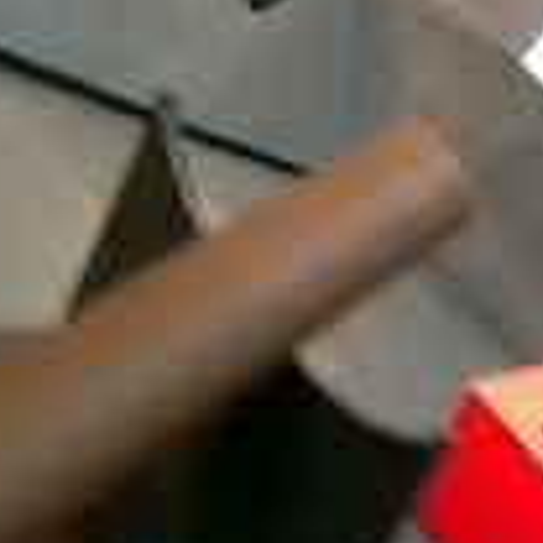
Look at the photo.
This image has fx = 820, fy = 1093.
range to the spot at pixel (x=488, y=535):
32.2cm
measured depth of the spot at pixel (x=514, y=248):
62.0cm
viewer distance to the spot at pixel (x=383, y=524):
19.9cm
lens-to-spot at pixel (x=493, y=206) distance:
63.4cm
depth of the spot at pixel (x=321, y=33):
65.4cm
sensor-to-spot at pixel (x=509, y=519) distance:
31.7cm
